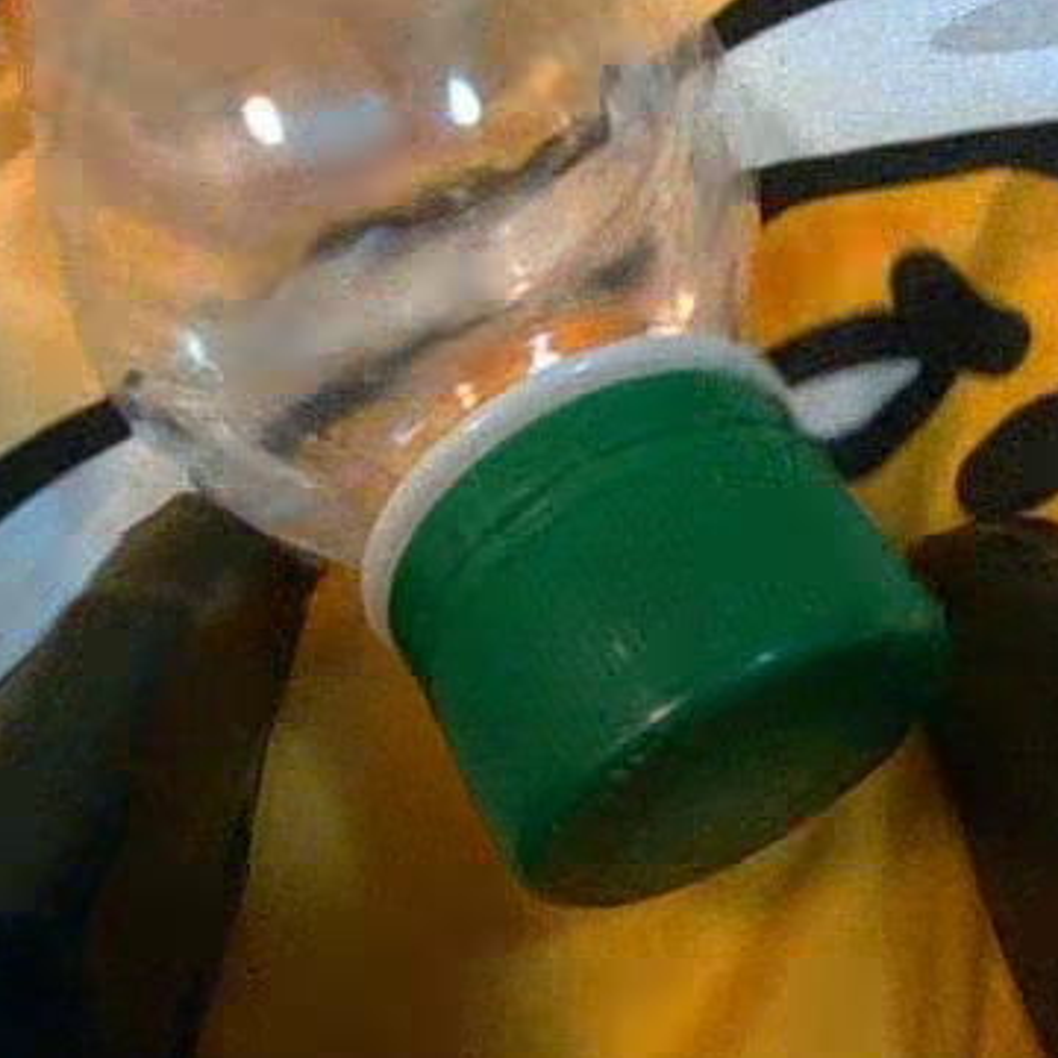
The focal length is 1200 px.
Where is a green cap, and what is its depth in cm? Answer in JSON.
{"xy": [662, 624], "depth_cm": 6.6}
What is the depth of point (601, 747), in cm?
6.5
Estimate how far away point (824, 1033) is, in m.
0.083
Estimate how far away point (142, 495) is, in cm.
10.8
